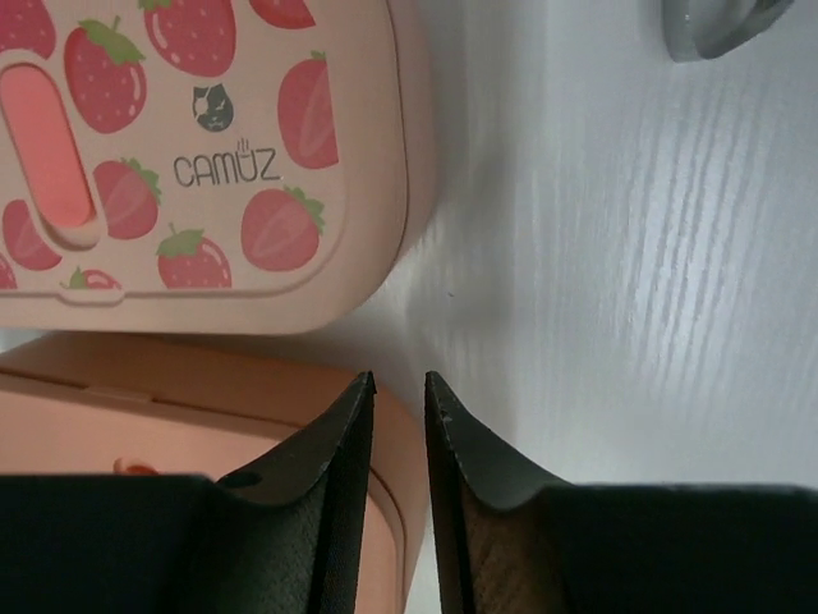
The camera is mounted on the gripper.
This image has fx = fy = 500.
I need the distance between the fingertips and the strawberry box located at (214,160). The gap from the gripper tips to the strawberry box located at (214,160) is around 7.7 centimeters.
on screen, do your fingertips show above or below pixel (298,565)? In the camera image, the fingertips are above pixel (298,565).
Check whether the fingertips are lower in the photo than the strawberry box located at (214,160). Yes.
